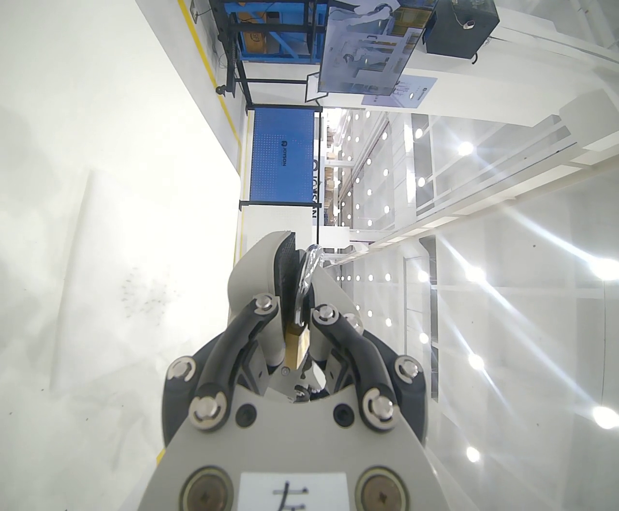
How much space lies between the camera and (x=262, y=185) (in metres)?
3.284

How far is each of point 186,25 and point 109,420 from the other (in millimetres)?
2263

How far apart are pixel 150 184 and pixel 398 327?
9.330 m

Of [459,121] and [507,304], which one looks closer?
[507,304]

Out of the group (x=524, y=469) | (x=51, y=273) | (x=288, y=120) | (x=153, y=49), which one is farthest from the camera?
(x=524, y=469)

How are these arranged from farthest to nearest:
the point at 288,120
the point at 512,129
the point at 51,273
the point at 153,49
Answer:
the point at 512,129 → the point at 288,120 → the point at 153,49 → the point at 51,273

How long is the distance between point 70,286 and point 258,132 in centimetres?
360.7

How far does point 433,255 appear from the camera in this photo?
7483 mm

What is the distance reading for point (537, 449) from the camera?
13.577 feet

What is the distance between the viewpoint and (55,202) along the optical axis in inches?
6.70

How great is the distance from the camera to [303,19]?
1828mm

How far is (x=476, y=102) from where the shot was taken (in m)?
3.015

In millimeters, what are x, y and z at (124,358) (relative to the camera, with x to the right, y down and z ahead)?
(-209, 120, 263)

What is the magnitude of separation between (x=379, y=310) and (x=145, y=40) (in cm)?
992.4

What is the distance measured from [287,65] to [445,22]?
1628mm

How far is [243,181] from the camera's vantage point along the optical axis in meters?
3.257

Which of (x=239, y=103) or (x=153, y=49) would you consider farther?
(x=239, y=103)

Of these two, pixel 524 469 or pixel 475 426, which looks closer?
pixel 524 469

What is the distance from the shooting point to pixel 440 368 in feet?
21.090

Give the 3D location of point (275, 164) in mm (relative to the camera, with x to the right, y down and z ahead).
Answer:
(-356, -1314, 3284)

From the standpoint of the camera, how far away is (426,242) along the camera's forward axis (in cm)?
771.7

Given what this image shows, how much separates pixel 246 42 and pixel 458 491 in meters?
9.663

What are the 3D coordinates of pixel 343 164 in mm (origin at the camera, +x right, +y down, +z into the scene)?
(1787, -3873, 9727)
